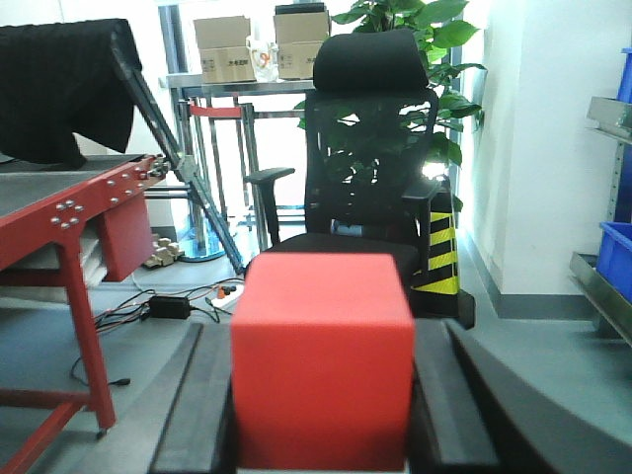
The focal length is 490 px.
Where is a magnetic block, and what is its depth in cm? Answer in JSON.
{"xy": [321, 359], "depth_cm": 7.9}
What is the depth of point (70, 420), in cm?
156.5
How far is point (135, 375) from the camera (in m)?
1.764
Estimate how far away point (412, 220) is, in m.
1.632
